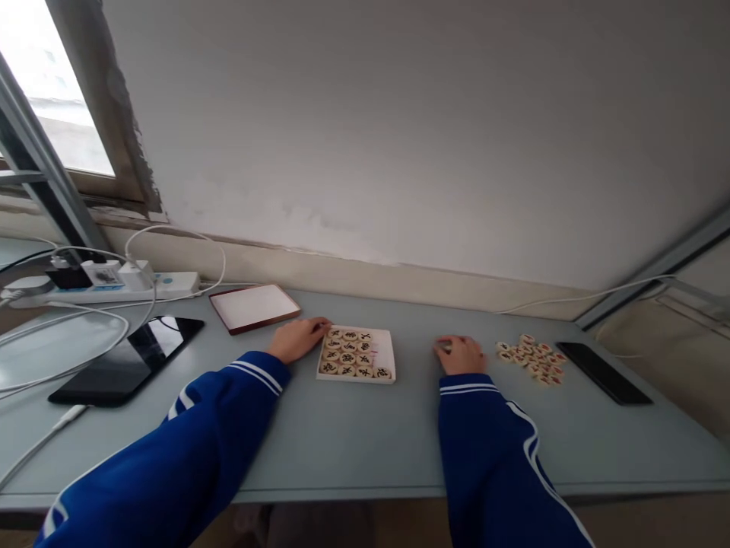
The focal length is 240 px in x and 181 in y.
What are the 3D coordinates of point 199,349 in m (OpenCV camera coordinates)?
(-0.247, 0.148, 0.363)

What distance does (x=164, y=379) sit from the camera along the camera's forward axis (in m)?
0.31

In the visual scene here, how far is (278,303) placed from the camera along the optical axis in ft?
1.51

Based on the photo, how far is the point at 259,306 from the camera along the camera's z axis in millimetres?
449

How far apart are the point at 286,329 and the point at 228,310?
0.452ft

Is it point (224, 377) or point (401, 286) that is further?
point (401, 286)

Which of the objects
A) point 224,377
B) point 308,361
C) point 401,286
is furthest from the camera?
point 401,286

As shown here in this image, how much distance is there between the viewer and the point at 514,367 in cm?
43.6

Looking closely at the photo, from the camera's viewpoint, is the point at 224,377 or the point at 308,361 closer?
the point at 224,377

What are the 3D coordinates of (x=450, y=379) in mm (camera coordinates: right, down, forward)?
(129, 209, 352)

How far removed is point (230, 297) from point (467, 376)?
45.1cm

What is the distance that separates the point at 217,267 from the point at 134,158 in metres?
0.26

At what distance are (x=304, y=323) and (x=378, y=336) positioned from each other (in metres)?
0.14

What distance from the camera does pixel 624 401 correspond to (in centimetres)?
40.6

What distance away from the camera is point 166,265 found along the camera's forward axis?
53.4cm

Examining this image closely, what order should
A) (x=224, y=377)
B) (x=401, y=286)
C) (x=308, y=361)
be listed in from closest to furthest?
(x=224, y=377)
(x=308, y=361)
(x=401, y=286)

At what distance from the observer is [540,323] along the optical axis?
0.64 meters

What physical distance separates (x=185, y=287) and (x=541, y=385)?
67.8 cm

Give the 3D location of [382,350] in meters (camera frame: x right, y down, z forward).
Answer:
(0.031, 0.175, 0.414)

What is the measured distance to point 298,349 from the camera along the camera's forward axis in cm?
34.7

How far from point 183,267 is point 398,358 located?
0.51 metres

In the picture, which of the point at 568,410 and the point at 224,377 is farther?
the point at 568,410

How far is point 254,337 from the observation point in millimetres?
391
